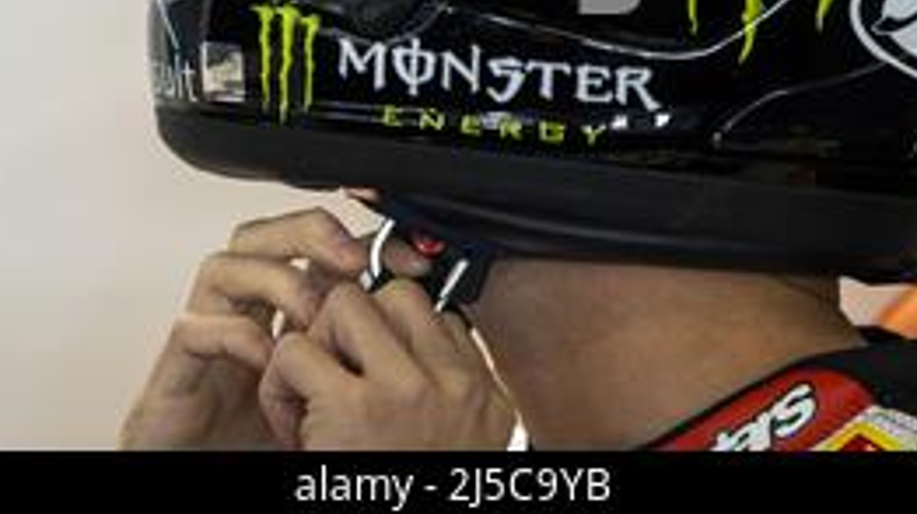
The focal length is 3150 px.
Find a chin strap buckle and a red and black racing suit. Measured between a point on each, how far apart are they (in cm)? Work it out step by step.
Chin strap buckle: at (442, 260), depth: about 107.2 cm
Red and black racing suit: at (883, 410), depth: about 105.4 cm
Difference across the image: about 15.5 cm
Depth difference = 107.2 - 105.4 = 1.8 cm
Total distance = sqrt(difference across the image^2 + depth difference^2) = sqrt(15.5^2 + 1.8^2) = 15.6 cm
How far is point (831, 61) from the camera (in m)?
1.039
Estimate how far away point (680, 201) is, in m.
1.043
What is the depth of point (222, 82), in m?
1.077
